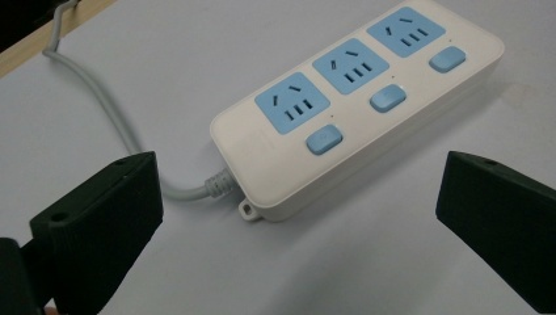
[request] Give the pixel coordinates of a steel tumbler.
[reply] I don't see the steel tumbler anywhere in the frame.
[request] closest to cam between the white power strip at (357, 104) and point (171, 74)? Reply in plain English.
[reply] The white power strip at (357, 104), by the look of it.
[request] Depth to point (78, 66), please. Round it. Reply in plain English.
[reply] The camera is 25 centimeters from point (78, 66).
